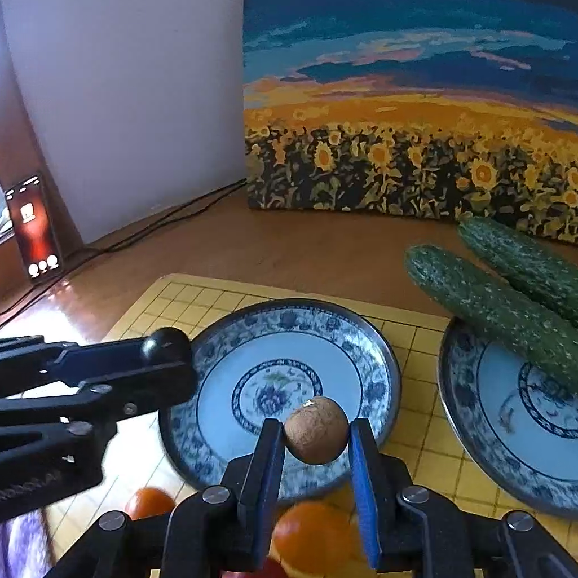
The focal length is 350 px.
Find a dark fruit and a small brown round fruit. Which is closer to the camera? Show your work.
Dark fruit: pixel (166, 346), depth: about 14.5 cm
Small brown round fruit: pixel (316, 429), depth: about 10.9 cm
Comparison: 10.9 < 14.5
Closer to the camera: small brown round fruit
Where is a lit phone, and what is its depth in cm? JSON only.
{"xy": [34, 226], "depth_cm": 36.1}
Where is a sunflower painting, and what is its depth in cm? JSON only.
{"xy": [448, 119], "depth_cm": 27.8}
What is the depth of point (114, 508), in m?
0.168
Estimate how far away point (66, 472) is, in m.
0.066
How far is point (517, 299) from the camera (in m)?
0.171
